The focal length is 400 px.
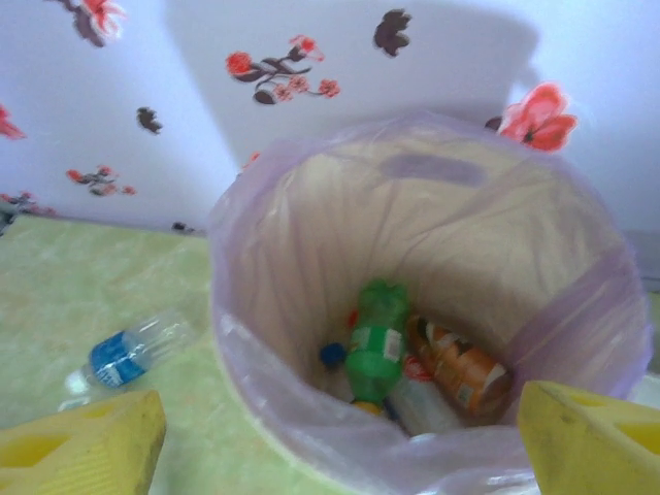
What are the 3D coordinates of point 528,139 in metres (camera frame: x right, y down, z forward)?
(0.206, -0.114, 0.419)

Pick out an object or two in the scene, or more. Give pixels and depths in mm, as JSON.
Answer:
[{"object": "green bottle", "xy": [373, 347], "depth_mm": 419}, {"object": "liner", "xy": [309, 248], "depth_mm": 385}, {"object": "orange-brown bottle", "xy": [460, 373], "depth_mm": 420}]

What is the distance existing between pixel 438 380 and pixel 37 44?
0.594 meters

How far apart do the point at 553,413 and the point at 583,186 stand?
23.1 centimetres

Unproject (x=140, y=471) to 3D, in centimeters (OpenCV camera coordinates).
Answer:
(-4.1, 4.8, 8.5)

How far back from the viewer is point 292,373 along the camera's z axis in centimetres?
21.6

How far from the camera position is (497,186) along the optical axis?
323mm

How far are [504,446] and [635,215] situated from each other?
412 mm

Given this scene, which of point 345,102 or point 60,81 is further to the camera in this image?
point 60,81

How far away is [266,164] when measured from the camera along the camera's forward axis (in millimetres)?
304

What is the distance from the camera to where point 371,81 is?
0.405m

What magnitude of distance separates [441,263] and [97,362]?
17.34 inches

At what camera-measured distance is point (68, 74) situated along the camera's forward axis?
48.2 centimetres

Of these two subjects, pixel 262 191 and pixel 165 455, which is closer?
pixel 262 191

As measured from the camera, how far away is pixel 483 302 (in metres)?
0.439

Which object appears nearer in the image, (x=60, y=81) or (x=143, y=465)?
(x=143, y=465)

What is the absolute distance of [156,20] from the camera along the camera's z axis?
0.401m

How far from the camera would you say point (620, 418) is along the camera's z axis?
0.070m
